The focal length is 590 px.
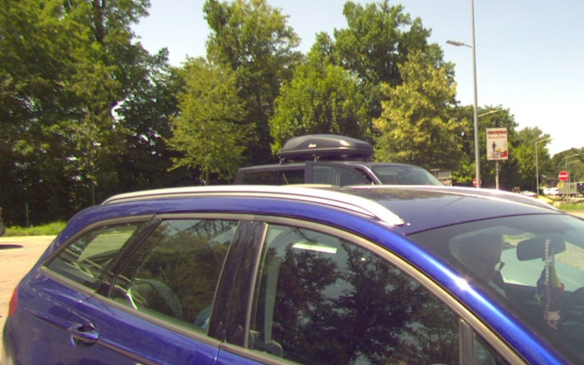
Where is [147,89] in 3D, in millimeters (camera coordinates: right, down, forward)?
(-9675, -6238, 42856)

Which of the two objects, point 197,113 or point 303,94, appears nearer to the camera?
point 197,113

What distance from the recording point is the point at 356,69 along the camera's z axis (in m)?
72.4

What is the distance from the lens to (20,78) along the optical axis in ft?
98.6

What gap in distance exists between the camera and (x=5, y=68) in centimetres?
3047

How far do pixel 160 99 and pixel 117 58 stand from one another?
13.2ft

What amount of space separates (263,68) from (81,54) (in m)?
20.4

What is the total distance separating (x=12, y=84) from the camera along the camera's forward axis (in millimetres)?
27293

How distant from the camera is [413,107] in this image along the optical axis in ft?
78.0

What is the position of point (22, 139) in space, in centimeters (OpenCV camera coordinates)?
(-1113, -174, 2695)

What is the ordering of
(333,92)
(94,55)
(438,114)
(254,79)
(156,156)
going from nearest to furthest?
(438,114)
(94,55)
(333,92)
(156,156)
(254,79)

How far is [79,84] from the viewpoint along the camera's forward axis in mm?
30177

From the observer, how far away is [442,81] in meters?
23.9

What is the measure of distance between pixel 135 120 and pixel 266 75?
14229 mm

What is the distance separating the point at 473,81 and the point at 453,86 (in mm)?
3251

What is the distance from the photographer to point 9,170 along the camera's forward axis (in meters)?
29.1

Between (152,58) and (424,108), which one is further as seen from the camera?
(152,58)

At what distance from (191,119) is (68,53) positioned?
23.2 ft

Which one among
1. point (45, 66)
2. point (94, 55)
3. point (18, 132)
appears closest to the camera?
point (18, 132)

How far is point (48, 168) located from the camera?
28873mm

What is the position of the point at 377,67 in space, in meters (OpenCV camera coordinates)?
(10.38, -13.36, 69.75)

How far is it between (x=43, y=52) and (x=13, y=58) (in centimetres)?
130
